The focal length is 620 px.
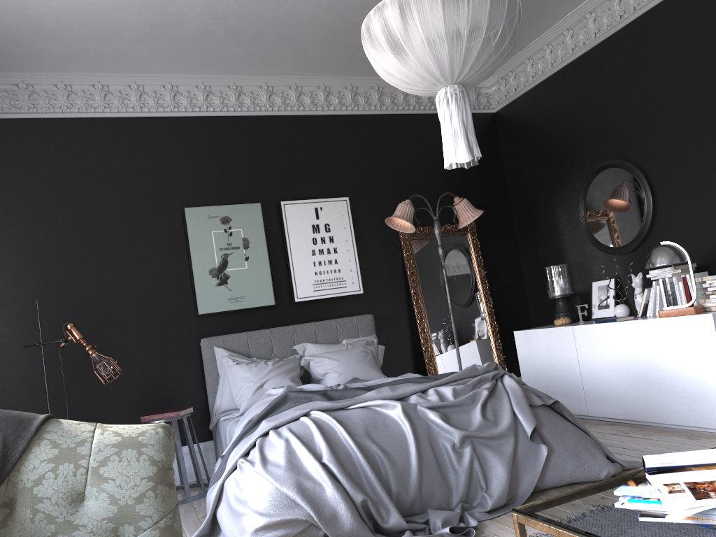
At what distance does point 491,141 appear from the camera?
7534mm

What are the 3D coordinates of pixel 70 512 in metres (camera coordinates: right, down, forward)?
(-0.83, 0.67, 1.80)

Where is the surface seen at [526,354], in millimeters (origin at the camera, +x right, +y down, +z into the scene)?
(1764, 776, 6502)

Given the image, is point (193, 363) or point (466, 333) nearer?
point (193, 363)

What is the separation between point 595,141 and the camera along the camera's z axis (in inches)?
242

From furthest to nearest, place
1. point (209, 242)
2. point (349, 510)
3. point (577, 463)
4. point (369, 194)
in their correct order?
point (369, 194)
point (209, 242)
point (577, 463)
point (349, 510)

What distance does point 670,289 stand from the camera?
200 inches

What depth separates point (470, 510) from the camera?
3.51 m

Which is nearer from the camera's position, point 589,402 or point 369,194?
point 589,402

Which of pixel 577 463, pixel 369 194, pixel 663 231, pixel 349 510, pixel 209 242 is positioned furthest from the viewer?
pixel 369 194

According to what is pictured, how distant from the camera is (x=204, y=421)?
5.90 m

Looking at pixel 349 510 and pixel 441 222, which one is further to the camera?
pixel 441 222

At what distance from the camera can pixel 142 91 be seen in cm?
604

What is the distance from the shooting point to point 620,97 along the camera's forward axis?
229 inches

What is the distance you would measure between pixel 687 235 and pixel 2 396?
603cm

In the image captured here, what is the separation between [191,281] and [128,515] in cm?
435

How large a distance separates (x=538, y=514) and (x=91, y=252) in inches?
199

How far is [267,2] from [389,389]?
3286 mm

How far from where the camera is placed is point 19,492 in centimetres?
177

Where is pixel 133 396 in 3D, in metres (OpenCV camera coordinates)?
(-2.07, 1.06, 5.70)

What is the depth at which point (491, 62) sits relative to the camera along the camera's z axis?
114 inches

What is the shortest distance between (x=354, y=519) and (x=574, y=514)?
5.61ft

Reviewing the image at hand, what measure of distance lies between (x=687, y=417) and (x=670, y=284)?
107 centimetres
